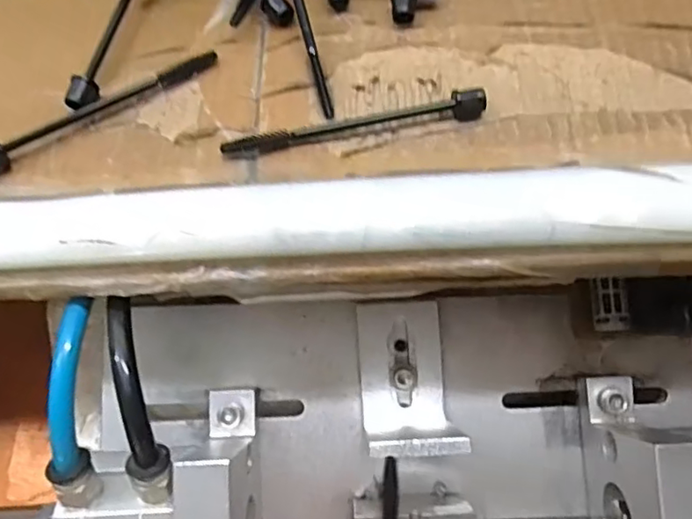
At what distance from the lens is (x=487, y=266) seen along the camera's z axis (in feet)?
0.653

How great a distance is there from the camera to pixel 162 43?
0.249 meters

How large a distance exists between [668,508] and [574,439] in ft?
0.222

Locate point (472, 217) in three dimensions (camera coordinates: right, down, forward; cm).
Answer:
(4.1, -1.4, 19.1)

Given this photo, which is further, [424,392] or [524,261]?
[424,392]

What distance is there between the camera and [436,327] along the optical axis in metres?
0.269

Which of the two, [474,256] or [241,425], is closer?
[474,256]

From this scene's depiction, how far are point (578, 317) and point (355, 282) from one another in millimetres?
127

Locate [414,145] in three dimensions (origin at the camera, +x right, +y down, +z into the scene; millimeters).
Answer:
(26, -43, 221)

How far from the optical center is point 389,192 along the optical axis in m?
0.195

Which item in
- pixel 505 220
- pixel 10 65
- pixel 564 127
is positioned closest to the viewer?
pixel 505 220

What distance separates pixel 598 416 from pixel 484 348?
56 millimetres

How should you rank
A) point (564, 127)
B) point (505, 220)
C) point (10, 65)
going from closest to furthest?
1. point (505, 220)
2. point (564, 127)
3. point (10, 65)

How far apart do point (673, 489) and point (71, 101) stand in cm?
26.3

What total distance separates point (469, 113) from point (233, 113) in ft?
0.303

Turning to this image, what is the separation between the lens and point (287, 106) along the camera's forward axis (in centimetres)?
23.3

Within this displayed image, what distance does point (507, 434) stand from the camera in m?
0.267

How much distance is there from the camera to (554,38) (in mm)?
238

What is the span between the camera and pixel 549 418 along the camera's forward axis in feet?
0.882

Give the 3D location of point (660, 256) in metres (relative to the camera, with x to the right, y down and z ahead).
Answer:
(0.107, -0.001, 0.197)

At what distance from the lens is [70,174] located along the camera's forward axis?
0.738 feet

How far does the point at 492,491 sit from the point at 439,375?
5.7 cm

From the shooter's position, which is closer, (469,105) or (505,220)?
(505,220)
